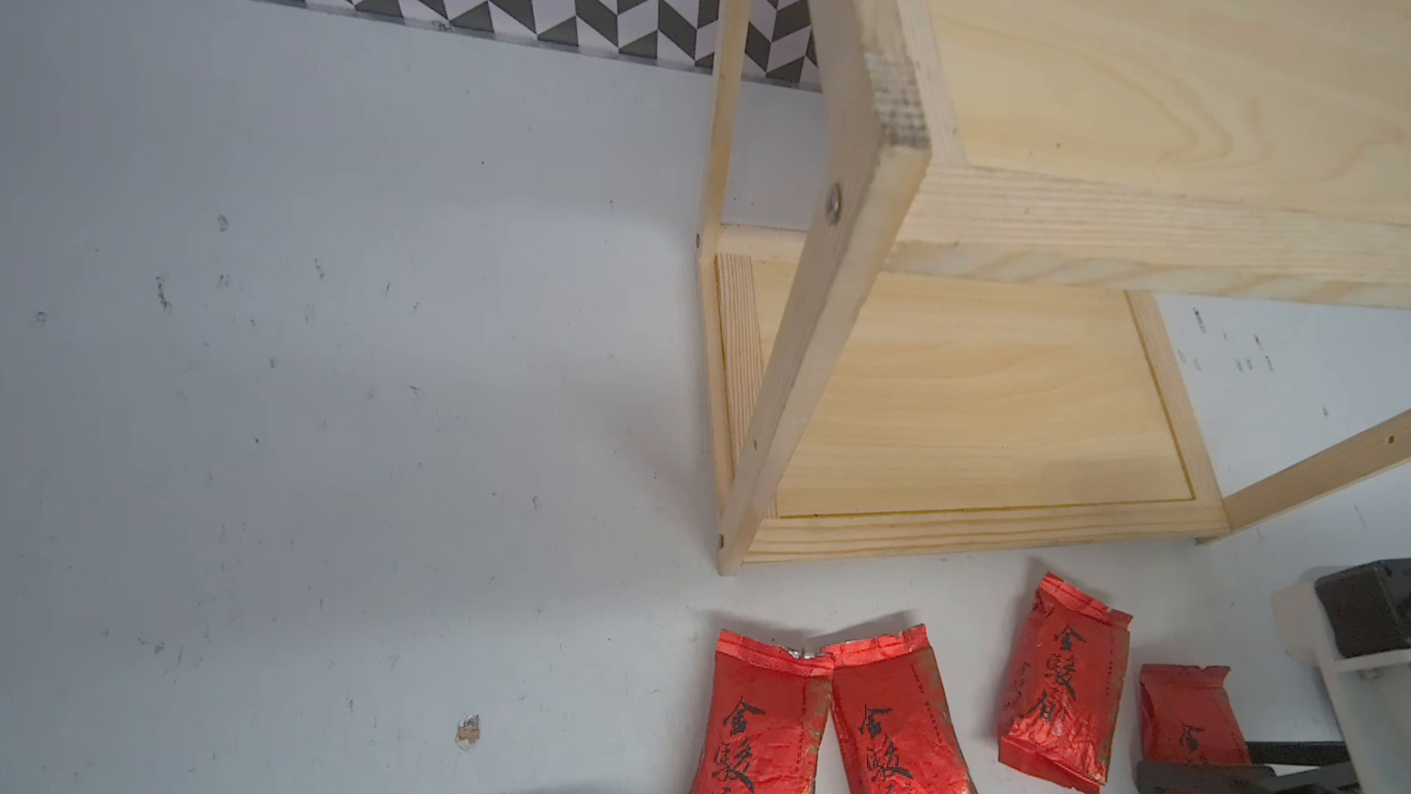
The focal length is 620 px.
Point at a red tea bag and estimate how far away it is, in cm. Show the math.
Position in the image: (1069, 663)
Opposite edges: (1046, 779), (1085, 594)
Size in the image = √((1085 − 1046)² + (779 − 594)²) = 189 px
Physical size ≈ 9.1 cm
Depth = focal length × physical size ÷ size in the image = 620 × 9.1 ÷ 189 = 29.9 cm
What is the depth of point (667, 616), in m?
0.293
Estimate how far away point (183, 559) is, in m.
0.252
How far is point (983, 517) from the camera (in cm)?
32.8
